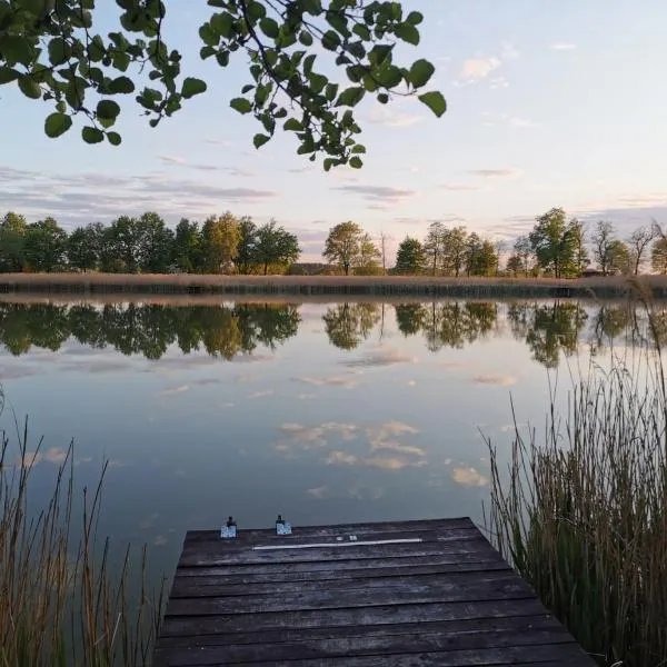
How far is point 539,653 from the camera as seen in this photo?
7.45 ft

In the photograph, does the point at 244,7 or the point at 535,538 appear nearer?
the point at 244,7

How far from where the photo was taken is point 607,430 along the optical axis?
3.08 m

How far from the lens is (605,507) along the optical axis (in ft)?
8.82

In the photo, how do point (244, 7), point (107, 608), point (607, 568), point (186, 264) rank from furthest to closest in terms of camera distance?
point (186, 264), point (607, 568), point (107, 608), point (244, 7)

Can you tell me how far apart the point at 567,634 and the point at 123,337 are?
13.0 meters

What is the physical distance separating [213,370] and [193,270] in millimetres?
41848

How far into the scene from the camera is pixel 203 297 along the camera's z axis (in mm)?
31531

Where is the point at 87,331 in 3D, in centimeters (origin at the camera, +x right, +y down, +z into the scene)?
(-599, -4, 1508)

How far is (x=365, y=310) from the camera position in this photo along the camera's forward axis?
23.9 m

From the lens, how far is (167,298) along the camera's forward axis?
1172 inches

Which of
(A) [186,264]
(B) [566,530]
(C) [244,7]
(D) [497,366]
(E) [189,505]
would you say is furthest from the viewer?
(A) [186,264]

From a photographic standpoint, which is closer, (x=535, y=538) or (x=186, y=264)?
(x=535, y=538)

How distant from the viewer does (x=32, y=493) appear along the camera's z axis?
4.56 meters

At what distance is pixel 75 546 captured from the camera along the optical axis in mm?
3670

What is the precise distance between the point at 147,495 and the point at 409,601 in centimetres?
255

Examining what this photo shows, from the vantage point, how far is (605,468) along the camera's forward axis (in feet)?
10.2

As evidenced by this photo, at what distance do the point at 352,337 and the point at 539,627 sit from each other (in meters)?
12.7

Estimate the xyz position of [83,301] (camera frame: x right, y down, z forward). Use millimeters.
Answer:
(-10765, -1367, 26750)

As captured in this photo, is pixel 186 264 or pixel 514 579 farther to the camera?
pixel 186 264

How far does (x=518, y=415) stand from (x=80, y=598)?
537cm

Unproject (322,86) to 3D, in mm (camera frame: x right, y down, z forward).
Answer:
(-34, -790, 1981)

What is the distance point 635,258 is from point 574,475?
1.13 metres
